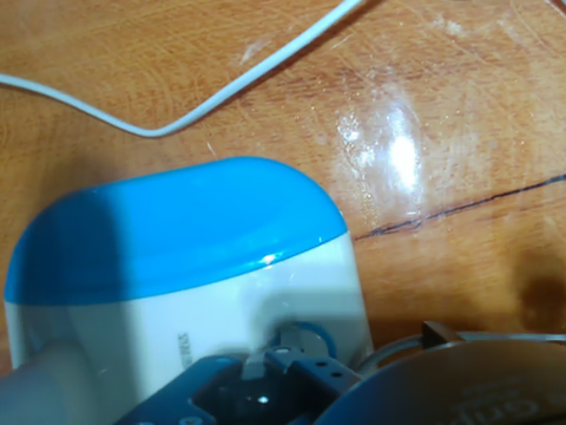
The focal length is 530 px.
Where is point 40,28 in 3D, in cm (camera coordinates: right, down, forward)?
(-12.1, -9.1, 26.5)

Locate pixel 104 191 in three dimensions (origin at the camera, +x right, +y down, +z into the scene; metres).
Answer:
(-0.079, -0.009, 0.236)

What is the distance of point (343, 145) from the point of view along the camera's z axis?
0.247m

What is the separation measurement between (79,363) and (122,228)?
5.7 cm

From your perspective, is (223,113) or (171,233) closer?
(171,233)

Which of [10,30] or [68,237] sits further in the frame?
[10,30]

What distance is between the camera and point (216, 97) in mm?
246

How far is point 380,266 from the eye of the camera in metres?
0.243

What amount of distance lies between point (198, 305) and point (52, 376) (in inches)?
2.39

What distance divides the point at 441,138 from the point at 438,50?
0.040 m

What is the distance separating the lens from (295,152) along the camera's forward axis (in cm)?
24.9

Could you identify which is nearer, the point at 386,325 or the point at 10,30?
the point at 386,325

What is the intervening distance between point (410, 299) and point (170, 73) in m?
0.155

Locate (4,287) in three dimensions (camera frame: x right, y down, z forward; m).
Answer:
(-0.139, 0.037, 0.263)

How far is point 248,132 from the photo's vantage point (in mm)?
252

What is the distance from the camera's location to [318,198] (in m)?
0.227

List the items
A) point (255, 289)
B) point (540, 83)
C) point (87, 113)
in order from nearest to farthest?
1. point (255, 289)
2. point (540, 83)
3. point (87, 113)

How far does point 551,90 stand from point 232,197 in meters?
0.147

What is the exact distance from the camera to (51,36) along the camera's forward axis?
10.39 inches

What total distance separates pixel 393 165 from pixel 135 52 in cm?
13.6

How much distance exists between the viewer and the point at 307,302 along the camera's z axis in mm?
217

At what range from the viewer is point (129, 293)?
220 mm

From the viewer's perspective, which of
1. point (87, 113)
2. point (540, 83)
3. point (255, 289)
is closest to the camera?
point (255, 289)
